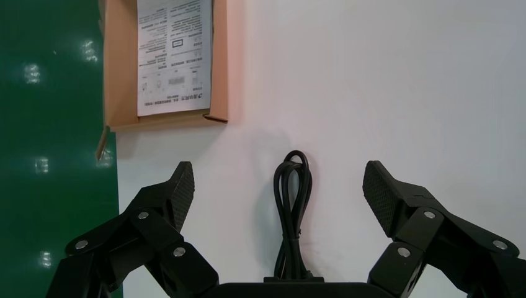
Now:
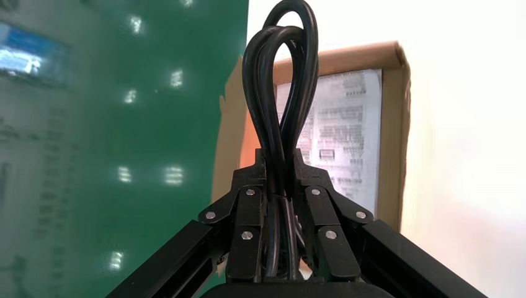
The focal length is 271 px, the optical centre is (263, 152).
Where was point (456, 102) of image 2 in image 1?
out of view
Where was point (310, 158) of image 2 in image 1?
[166, 50]
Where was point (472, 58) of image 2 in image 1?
out of view
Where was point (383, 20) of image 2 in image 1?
out of view
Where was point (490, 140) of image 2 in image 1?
[272, 9]
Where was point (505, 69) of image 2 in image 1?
out of view
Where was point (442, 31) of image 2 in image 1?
out of view
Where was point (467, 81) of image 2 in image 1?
out of view
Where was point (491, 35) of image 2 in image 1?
out of view
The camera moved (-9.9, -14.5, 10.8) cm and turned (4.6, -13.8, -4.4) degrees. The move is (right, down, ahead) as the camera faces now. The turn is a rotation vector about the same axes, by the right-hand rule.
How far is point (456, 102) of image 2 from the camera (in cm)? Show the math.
In image 1: out of view, so can't triangulate
Depth by eye ~ 26.8 cm
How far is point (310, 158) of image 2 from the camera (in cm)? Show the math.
In image 1: (166, 50)
Lens distortion: small
With the camera's turn undone = (166, 50) rotated by (-4.6, 13.8, 4.4) degrees = (243, 74)
Disparity in y = 74 - 158 = -84 px
Pixels from centre = 74 - 152 = -78 px
Depth = (focal length * move down - pixels from centre * move ahead) / disparity = (271 * (-14.5) - (-78) * 10.8) / (-84) = (-3929.5 - (-842.4)) / (-84) = -3087.1 / (-84) = 36.8 cm
